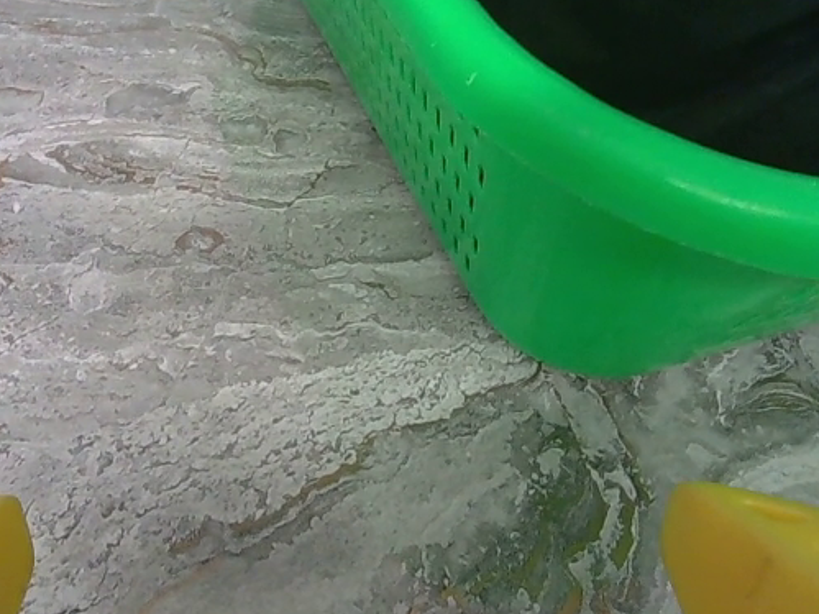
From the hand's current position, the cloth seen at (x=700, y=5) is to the right.
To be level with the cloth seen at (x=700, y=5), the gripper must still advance 7.5 centimetres.
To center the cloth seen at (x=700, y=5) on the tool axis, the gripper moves 7.5 centimetres to the right and 6.7 centimetres up.
